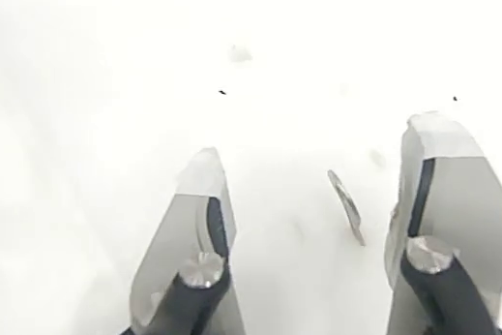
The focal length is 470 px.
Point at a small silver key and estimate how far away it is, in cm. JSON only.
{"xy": [347, 205], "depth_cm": 17.2}
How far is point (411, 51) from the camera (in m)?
0.191
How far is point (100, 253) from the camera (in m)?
0.158
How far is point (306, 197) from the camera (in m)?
0.171
